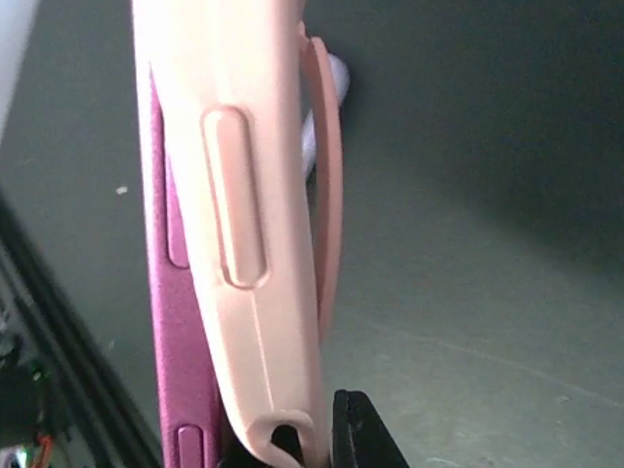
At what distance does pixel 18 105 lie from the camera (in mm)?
517

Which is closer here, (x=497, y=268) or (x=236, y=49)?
(x=236, y=49)

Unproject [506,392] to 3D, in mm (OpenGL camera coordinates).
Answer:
(69, -56, -196)

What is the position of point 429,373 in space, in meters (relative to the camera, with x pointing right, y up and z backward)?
(0.046, -0.055, -0.216)

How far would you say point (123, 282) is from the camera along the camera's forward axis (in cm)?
36.9

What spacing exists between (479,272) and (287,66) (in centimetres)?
17.6

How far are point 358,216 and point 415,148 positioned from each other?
3.9 cm

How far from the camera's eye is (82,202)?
415 millimetres

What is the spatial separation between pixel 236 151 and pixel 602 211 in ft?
0.551

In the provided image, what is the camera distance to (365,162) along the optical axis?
0.242 metres

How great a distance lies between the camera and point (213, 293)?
5.1cm

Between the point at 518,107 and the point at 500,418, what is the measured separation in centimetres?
11.2

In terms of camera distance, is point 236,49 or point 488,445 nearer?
point 236,49

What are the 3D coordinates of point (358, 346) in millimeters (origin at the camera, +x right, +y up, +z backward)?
(20, -49, -239)

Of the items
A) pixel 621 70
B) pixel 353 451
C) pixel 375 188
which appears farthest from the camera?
pixel 375 188

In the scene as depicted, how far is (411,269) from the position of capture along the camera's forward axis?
223 millimetres

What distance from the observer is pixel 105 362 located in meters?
0.381

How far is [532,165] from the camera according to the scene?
0.637 ft

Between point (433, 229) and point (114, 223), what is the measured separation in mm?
248

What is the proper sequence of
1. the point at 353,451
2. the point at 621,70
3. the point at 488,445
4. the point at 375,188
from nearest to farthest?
1. the point at 353,451
2. the point at 621,70
3. the point at 488,445
4. the point at 375,188

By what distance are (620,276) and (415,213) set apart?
0.077 m

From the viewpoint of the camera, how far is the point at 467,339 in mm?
206

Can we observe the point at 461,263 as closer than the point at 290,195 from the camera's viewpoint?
No
